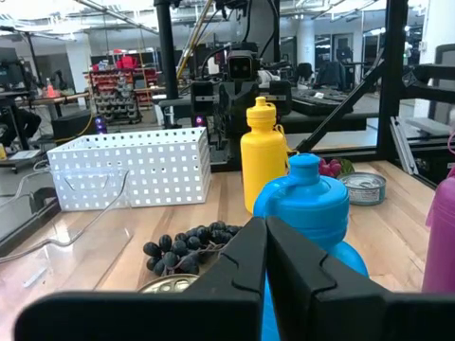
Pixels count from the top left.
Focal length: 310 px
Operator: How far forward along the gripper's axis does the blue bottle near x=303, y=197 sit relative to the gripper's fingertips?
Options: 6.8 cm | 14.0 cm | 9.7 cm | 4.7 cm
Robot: 6.8 cm
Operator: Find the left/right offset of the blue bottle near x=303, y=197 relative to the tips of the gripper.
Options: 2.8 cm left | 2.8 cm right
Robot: 2.8 cm right
